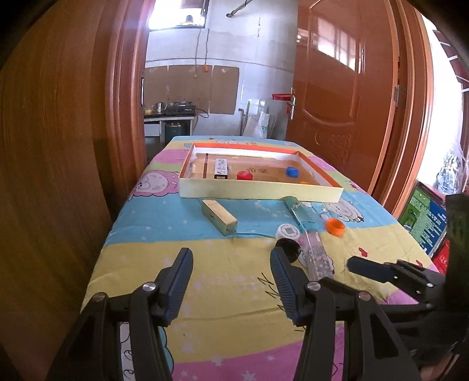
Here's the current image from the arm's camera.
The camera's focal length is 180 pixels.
would the small box at x=219, y=216 be more than 4.7 centimetres across
Yes or no?
no

Which of the two, the red cap at x=246, y=175 or the small box at x=219, y=216, is further from the camera?
the red cap

Kindly provide the distance between the small box at x=219, y=216 and the blue cap at x=292, y=172.
23.5 centimetres

What's the range from the camera to the blue cap at x=292, y=172?
37.9 centimetres

